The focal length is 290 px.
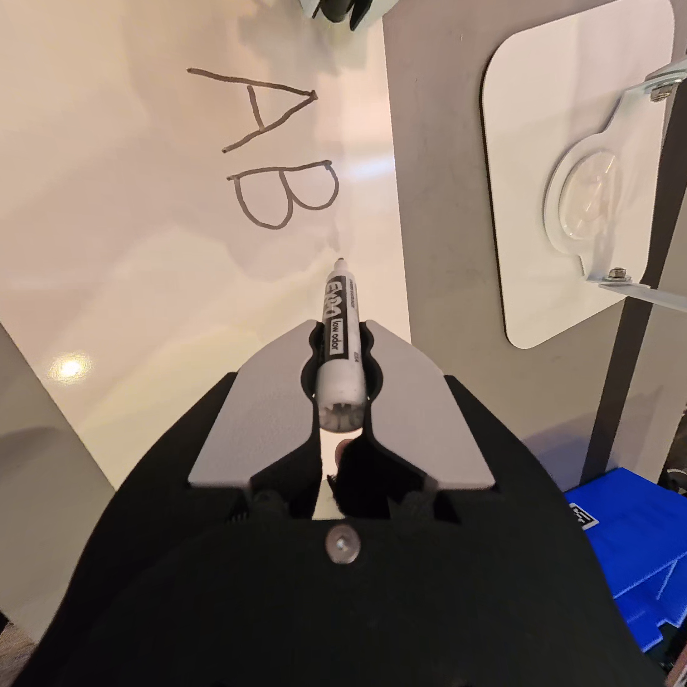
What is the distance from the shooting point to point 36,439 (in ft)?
0.56

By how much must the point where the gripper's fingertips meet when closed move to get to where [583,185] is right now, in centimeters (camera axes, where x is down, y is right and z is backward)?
(-11.3, 18.4, -7.6)

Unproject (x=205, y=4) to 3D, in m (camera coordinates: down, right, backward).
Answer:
(-0.158, -0.064, -0.134)

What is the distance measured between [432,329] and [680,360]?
384 mm

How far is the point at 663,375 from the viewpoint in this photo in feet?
1.20

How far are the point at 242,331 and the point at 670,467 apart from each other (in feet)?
11.60

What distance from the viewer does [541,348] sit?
28.2 cm

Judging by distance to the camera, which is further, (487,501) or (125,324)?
(125,324)

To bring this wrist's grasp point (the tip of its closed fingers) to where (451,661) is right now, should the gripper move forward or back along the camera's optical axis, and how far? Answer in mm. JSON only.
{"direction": "back", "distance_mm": 106}

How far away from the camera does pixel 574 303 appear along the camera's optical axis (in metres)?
0.27

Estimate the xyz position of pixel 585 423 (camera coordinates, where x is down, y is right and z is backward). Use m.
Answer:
(0.097, 0.293, -0.349)

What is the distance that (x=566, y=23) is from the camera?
0.19 m

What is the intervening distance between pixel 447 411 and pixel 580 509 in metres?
0.42

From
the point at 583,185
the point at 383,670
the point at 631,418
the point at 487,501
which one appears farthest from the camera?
the point at 631,418

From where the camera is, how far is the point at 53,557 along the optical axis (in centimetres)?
19.6

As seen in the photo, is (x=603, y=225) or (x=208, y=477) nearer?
(x=208, y=477)

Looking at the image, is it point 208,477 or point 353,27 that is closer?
point 208,477

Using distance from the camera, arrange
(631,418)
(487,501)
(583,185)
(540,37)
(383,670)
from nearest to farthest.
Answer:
(383,670) < (487,501) < (540,37) < (583,185) < (631,418)

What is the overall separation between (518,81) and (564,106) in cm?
4.4

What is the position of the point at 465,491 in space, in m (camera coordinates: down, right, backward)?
(0.032, 0.026, -0.062)

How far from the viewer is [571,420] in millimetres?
338

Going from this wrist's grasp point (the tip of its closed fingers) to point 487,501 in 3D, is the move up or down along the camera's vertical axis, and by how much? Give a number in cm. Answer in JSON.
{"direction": "down", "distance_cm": 4.1}

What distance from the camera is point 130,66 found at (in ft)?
0.44

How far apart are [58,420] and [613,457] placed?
1.946 ft

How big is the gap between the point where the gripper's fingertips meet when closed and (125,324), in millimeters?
126

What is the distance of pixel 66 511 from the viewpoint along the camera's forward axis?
0.621 ft

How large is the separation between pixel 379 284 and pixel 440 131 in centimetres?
10.4
